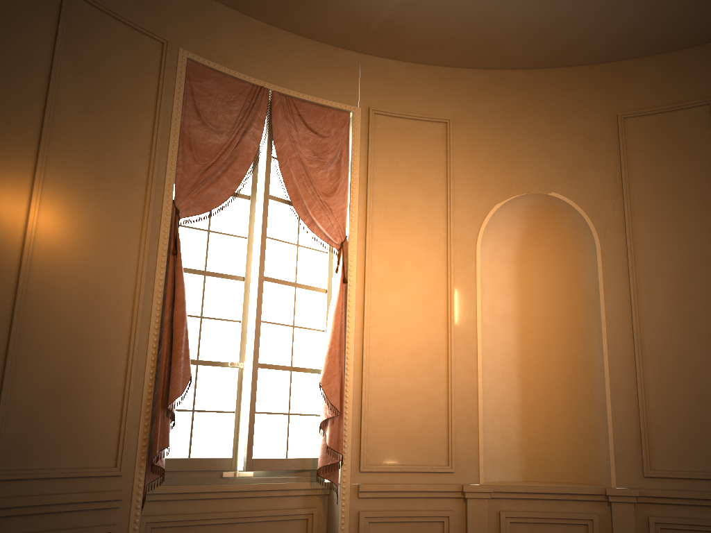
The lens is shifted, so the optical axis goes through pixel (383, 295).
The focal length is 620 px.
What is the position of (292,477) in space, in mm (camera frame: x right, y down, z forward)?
(-641, 1286, 4327)

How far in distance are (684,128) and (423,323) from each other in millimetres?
2518

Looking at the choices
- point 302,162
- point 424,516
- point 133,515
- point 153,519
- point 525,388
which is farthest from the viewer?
point 525,388

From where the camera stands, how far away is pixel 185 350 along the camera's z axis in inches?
148

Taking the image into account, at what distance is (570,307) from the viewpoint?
5.05 meters

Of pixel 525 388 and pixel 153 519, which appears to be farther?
pixel 525 388

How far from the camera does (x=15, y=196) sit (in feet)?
10.7

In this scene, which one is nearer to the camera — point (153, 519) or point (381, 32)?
point (153, 519)

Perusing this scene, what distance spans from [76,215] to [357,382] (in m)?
2.12

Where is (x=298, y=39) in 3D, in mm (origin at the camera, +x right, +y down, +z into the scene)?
(-664, -1992, 4807)

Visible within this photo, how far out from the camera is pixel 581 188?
4.91 metres

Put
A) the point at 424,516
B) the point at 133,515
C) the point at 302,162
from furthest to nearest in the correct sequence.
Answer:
the point at 302,162 → the point at 424,516 → the point at 133,515

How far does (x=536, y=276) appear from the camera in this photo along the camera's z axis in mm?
5249

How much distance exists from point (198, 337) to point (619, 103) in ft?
12.3

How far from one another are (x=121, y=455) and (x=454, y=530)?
230cm

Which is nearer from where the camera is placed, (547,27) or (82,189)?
(82,189)

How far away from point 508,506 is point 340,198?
258 centimetres

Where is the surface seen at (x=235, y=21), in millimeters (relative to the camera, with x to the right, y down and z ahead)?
(-1090, -2014, 4528)

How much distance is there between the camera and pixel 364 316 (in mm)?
4542

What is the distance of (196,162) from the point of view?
4.12 m

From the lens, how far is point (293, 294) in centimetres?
455

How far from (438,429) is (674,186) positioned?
102 inches

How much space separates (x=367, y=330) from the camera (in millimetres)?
4534
